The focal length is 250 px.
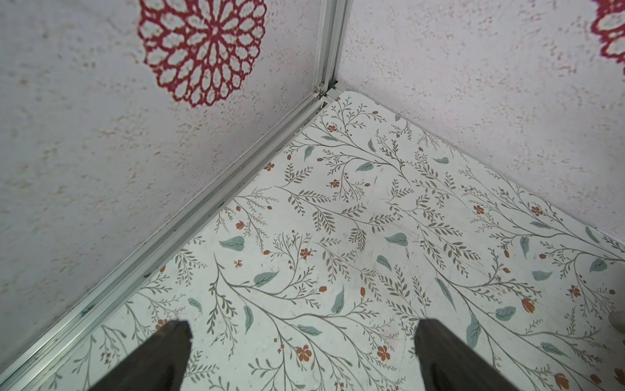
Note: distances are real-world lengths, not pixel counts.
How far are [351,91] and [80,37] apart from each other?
398 millimetres

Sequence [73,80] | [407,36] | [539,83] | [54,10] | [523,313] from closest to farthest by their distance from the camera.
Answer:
1. [54,10]
2. [73,80]
3. [523,313]
4. [539,83]
5. [407,36]

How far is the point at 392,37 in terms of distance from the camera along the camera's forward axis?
416 millimetres

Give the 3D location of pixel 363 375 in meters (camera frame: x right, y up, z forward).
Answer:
(0.054, -0.181, 0.273)

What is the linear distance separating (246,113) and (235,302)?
0.867 ft

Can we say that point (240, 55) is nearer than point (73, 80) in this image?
No

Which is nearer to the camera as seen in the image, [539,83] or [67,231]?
[67,231]

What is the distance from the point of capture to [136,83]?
24.0 centimetres

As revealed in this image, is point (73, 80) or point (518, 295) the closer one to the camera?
point (73, 80)

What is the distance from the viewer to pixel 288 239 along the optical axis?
0.336 meters

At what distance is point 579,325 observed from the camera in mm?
315

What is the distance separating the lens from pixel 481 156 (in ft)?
1.445

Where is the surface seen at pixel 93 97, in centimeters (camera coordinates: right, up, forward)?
(-19.2, 8.1, 21.6)

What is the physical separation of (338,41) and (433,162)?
0.899 feet

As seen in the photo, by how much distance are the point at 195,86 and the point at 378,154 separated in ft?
0.925

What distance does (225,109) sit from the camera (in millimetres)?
357

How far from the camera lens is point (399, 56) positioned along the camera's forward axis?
0.428 meters

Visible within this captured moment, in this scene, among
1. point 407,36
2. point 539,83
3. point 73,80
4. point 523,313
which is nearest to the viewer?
point 73,80

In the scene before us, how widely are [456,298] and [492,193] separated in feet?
0.585

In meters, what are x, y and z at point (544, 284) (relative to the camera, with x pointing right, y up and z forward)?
(0.305, -0.110, 0.336)

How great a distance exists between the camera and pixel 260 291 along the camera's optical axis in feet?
0.997

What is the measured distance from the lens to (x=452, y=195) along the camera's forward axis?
38.9 cm

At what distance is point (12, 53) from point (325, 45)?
42.0 cm
